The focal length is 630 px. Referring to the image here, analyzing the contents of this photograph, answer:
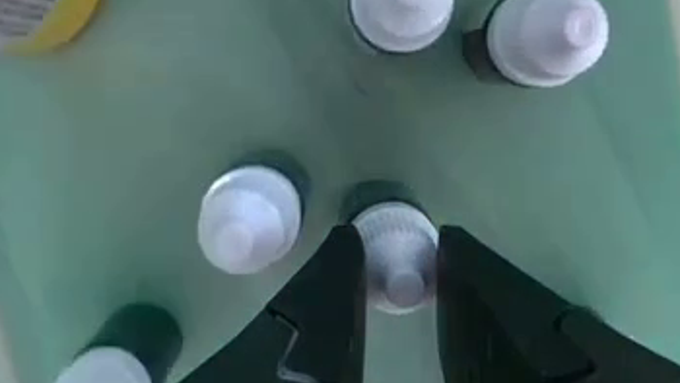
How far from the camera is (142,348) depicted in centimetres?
13.1

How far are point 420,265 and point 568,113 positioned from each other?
61 millimetres

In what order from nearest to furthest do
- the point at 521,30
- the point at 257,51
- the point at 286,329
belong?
the point at 286,329
the point at 521,30
the point at 257,51

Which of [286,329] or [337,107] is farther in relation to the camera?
[337,107]

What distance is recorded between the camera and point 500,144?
14.3cm

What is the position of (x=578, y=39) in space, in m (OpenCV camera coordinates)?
(0.037, -0.024, 0.097)

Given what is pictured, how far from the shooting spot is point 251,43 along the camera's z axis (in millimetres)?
139

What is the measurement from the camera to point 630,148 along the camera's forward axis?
0.468 feet

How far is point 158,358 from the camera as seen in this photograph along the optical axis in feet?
0.44

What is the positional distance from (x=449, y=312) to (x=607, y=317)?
7.1cm

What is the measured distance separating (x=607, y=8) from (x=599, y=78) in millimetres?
15

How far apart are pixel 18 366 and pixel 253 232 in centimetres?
8.6

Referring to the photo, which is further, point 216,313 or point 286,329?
point 216,313

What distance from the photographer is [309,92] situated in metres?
0.14

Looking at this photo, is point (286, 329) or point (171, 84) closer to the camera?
point (286, 329)

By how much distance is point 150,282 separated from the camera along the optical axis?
14.9cm

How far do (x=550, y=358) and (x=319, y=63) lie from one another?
9.0 centimetres

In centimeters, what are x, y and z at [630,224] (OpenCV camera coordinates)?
(6.7, 0.8, 14.6)

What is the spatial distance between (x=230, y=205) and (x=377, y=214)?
2.5cm

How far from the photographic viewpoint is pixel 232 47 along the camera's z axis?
0.14 metres

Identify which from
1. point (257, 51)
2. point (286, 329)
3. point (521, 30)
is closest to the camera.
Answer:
point (286, 329)

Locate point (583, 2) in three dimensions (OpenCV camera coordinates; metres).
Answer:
(0.038, -0.029, 0.096)

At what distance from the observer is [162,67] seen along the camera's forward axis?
0.14m
